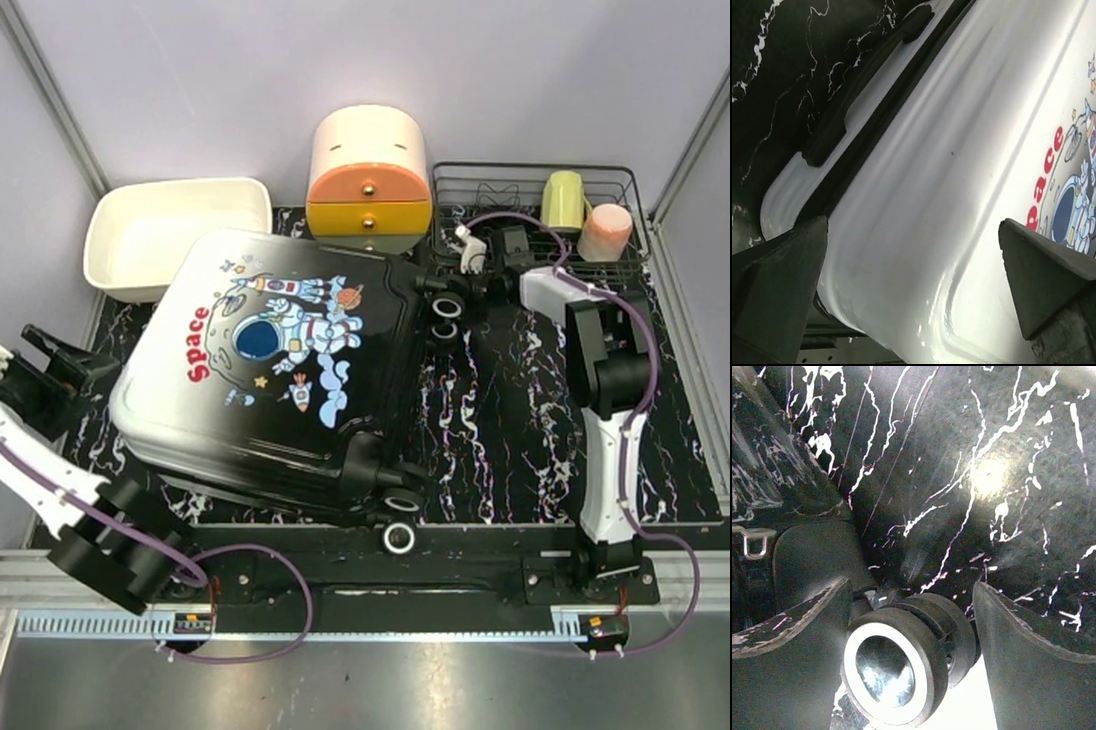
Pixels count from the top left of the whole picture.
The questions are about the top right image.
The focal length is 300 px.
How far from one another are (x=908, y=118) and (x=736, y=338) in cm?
18.0

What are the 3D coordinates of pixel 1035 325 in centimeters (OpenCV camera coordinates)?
(4.3, 5.0, 10.2)

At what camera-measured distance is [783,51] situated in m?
0.30

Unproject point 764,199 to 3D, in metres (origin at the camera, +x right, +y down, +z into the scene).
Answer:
(-0.154, 0.018, 0.304)

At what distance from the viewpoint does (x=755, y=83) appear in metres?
0.29

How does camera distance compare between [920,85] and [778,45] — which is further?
[778,45]

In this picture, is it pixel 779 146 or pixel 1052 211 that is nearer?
pixel 1052 211

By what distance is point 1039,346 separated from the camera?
9.9 cm

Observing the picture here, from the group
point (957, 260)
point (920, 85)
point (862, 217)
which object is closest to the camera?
point (957, 260)

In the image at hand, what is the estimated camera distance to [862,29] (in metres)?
0.36

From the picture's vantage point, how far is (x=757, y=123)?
0.965 ft

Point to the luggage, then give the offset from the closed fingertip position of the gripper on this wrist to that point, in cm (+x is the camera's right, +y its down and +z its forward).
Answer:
(923,250), offset (0.6, 1.9, 2.1)

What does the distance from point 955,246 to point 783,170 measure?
220 mm

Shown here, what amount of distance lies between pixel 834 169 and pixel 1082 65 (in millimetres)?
235

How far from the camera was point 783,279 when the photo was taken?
9.8 cm

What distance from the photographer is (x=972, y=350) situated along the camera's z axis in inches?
7.71

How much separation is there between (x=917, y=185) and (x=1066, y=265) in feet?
0.38

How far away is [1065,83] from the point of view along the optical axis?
9.48 inches
